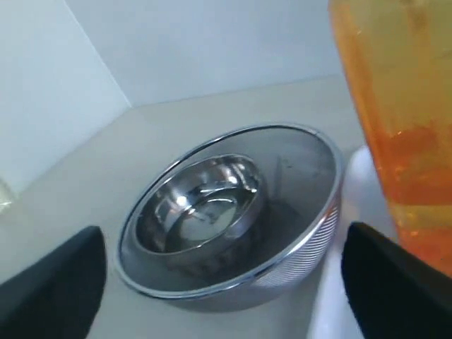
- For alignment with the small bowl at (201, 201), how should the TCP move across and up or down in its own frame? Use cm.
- Left: 2.2 cm, down: 10.7 cm
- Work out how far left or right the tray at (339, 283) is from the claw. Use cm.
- Right: 2.9 cm
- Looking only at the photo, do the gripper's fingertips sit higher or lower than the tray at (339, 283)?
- Higher
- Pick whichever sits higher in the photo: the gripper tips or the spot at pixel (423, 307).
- The gripper tips
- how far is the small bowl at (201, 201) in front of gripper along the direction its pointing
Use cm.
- Approximately 23.3 cm
